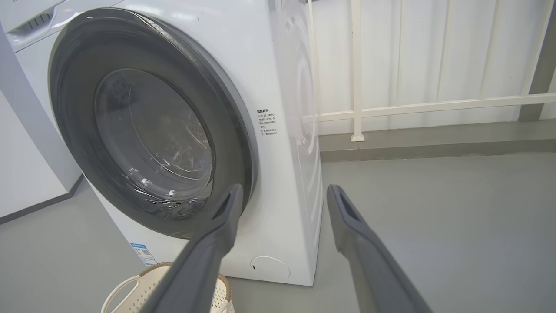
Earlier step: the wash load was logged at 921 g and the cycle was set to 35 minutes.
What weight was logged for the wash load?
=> 921 g
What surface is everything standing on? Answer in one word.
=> Floor
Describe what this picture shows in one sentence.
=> A gripper's two dark fingers point toward a white front-loading washing machine with a dark round door, with a light-coloured basket in front of it and a white railing behind.
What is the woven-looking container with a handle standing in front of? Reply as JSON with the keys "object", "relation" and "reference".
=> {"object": "basket", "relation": "in front of", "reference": "washing machine"}
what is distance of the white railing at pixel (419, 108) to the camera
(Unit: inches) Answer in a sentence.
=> Seen from the camera, the white railing at pixel (419, 108) lies at a depth of 39.1 in.
